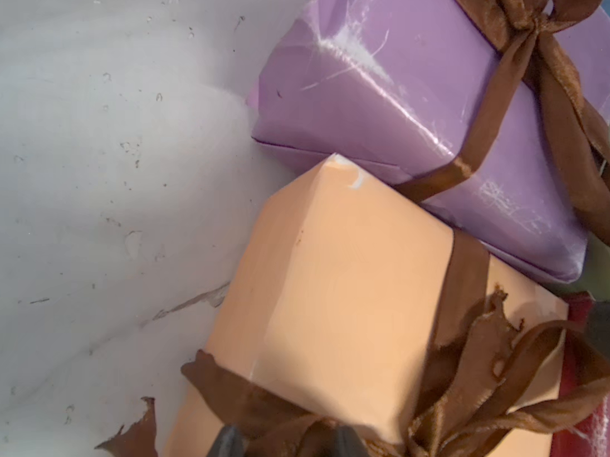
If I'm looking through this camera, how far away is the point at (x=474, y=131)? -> 0.131 m.
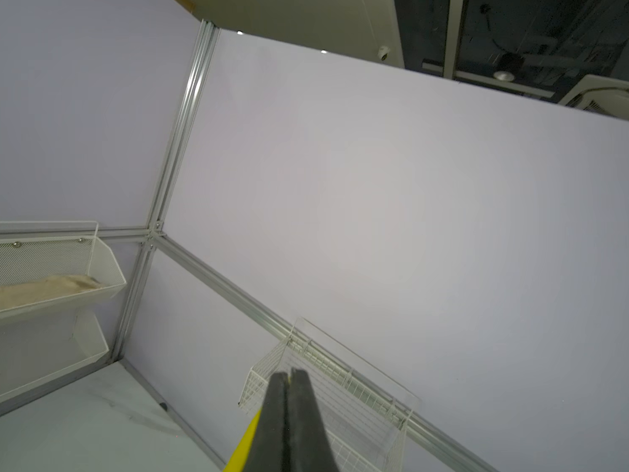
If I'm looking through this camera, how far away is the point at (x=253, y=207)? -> 0.668 m.
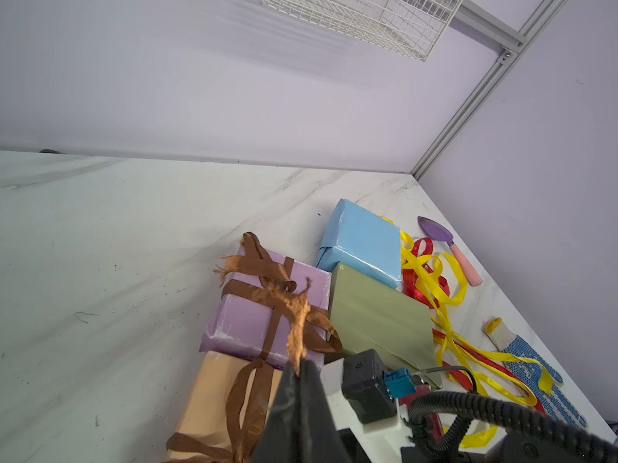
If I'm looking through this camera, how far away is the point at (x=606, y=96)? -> 0.549 m.
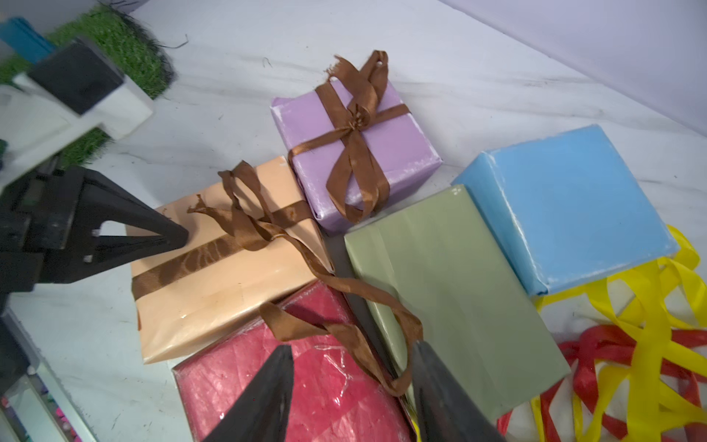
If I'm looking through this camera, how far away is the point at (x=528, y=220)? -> 0.223 m.
